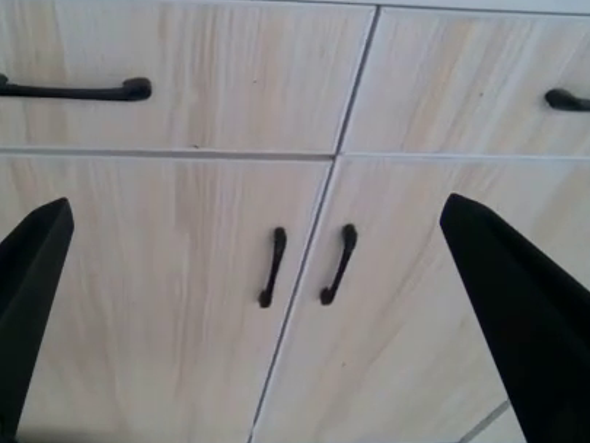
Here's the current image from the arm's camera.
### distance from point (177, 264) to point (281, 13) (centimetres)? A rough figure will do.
32 cm.

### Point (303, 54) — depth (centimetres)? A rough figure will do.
37 cm.

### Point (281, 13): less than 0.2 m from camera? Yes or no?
No.

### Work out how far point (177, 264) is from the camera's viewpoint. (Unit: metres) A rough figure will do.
0.55 m.

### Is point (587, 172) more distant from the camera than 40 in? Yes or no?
No.

